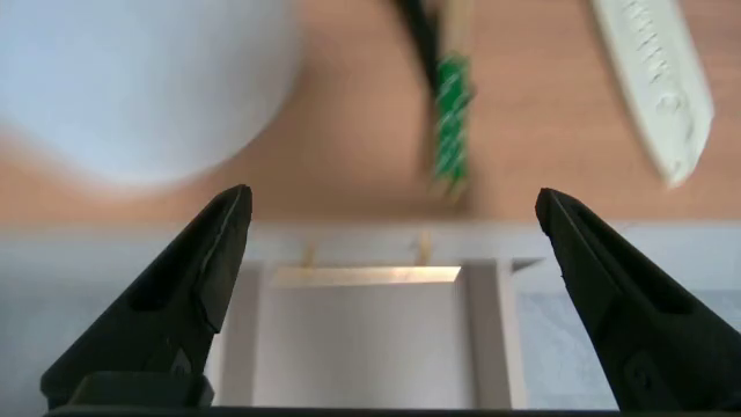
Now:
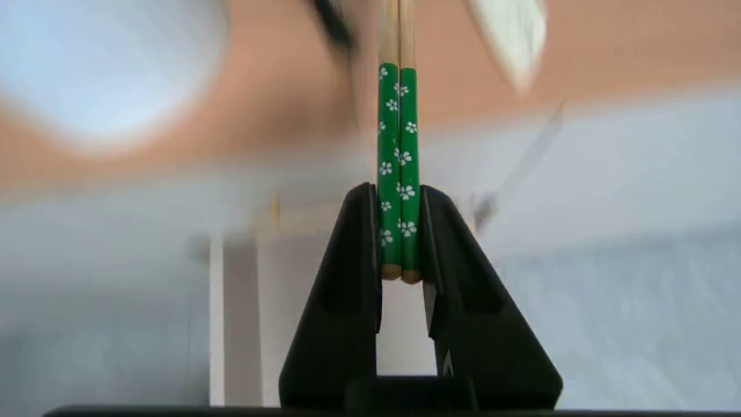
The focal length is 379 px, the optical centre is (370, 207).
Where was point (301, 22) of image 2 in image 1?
[382, 49]
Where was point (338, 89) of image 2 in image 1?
[424, 147]
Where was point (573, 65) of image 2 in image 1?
[711, 153]
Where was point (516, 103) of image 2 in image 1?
[643, 196]
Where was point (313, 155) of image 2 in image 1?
[388, 234]
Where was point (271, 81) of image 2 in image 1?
[340, 124]
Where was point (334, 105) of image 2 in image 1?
[417, 168]
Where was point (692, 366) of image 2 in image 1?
out of view
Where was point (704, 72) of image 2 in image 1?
out of view
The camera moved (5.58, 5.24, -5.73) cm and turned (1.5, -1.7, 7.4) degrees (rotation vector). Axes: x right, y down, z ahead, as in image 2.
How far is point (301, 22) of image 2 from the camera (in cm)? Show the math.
Match in image 1: (382, 49)
Lens distortion: small
Without the rotation = (382, 49) rotated by (-1.5, 1.7, -7.4) degrees = (373, 59)
Disparity in x = 373 - 301 = 72 px
Pixels from centre = 373 - 370 = 3 px
Depth = (focal length * move right - pixels from centre * move ahead) / disparity = (379 * 5.58 - 3 * (-5.73)) / 72 = (2114.82 - (-17.19)) / 72 = 2132.01 / 72 = 29.6 cm
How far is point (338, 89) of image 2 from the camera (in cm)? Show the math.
Match in image 1: (424, 147)
Lens distortion: small
Without the rotation = (424, 147) rotated by (-1.5, 1.7, -7.4) degrees = (428, 150)
Disparity in x = 428 - 338 = 90 px
Pixels from centre = 428 - 370 = 58 px
Depth = (focal length * move right - pixels from centre * move ahead) / disparity = (379 * 5.58 - 58 * (-5.73)) / 90 = (2114.82 - (-332.34)) / 90 = 2447.16 / 90 = 27.2 cm
